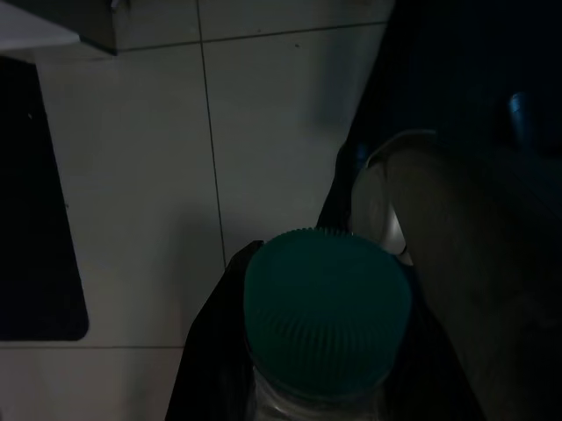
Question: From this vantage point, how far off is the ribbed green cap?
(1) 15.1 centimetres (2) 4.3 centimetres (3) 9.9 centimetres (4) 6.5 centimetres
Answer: (4) 6.5 centimetres

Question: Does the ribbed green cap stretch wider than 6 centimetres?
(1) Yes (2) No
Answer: (2) No

